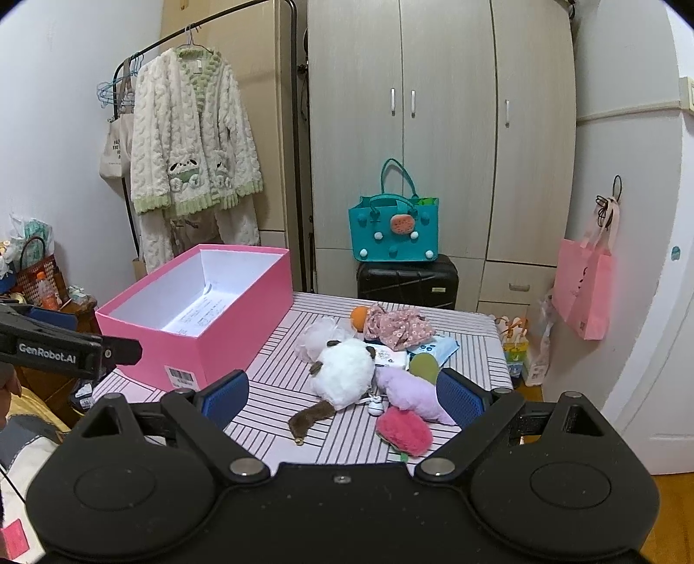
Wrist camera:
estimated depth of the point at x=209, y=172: 107 centimeters
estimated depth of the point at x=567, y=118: 86 centimeters
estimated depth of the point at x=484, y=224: 114 centimeters
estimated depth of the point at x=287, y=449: 32 centimeters
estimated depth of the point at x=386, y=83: 97 centimeters
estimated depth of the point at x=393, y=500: 5 centimeters
